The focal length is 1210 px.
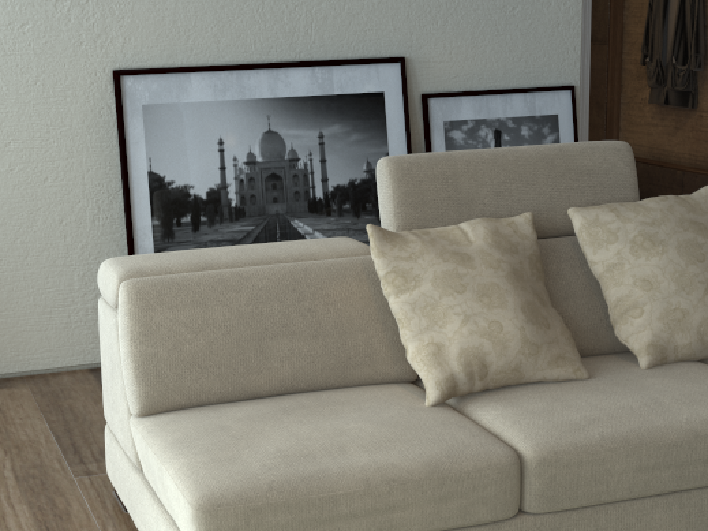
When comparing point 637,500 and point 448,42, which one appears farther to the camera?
point 448,42

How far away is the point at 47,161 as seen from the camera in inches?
173

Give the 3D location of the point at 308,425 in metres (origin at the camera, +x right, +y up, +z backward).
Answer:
(-0.11, -0.38, -2.86)

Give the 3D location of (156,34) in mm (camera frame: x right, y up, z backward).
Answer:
(-737, 861, -4456)

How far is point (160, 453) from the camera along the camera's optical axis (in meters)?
2.74

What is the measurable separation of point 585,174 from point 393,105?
1444 millimetres

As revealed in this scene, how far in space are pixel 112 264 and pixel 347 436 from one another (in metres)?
0.85

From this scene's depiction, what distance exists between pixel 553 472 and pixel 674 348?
2.36 ft

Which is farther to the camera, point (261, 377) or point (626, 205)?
point (626, 205)

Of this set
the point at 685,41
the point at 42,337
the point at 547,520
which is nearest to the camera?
the point at 547,520

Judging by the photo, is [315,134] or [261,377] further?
[315,134]

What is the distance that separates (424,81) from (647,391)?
7.01ft

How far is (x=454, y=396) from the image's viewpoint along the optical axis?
3061mm

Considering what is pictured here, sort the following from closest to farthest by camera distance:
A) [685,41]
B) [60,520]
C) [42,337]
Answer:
[60,520] < [42,337] < [685,41]

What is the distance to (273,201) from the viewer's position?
4655 millimetres

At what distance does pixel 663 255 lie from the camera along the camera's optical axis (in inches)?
133

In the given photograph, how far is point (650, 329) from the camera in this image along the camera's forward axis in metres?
3.33

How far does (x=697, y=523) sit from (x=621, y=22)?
219 inches

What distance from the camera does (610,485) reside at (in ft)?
9.40

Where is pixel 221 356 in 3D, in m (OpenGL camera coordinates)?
(-0.33, -0.23, -3.02)

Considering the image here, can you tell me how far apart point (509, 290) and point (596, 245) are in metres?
0.37

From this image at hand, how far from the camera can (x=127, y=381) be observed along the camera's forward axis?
9.77 feet

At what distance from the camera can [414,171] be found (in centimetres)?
334
